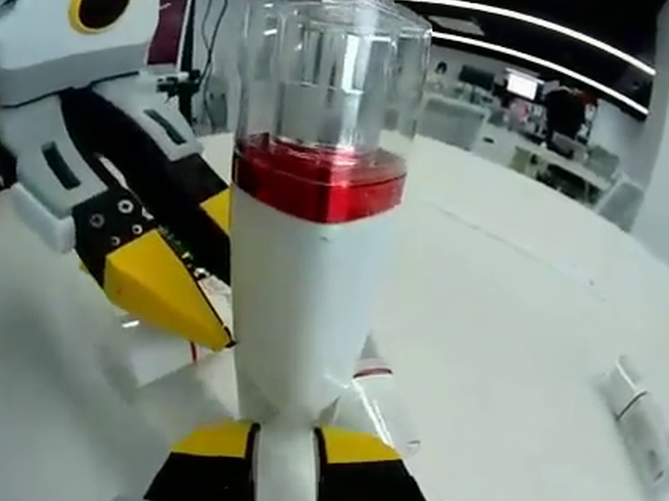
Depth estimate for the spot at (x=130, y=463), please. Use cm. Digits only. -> 10.7
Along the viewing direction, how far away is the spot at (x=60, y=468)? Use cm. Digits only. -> 9.0
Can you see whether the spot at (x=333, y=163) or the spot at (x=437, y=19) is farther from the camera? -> spot at (x=437, y=19)
